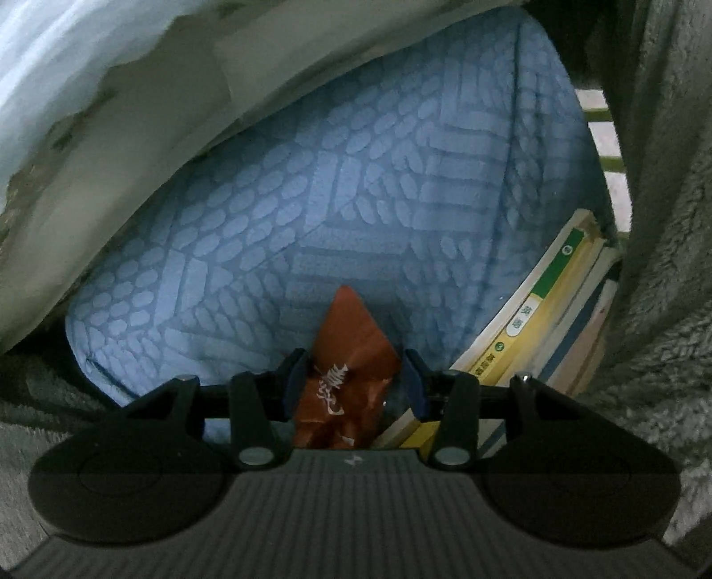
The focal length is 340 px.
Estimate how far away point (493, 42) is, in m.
0.15
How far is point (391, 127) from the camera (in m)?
0.15
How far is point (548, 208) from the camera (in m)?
0.18
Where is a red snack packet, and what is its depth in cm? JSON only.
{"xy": [339, 409], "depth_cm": 14.3}
